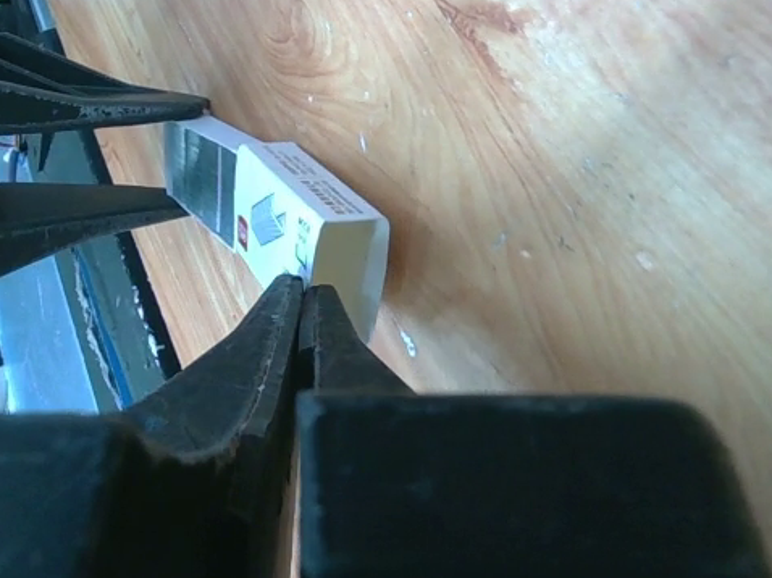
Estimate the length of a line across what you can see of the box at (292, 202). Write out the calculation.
True size ≈ 3.0 cm
Edge pixels: (246, 261), (322, 166)
Size in pixels = √((322 − 246)² + (261 − 166)²) = 122 px
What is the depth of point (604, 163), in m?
0.11
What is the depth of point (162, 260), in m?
0.29
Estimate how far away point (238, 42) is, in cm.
20.9
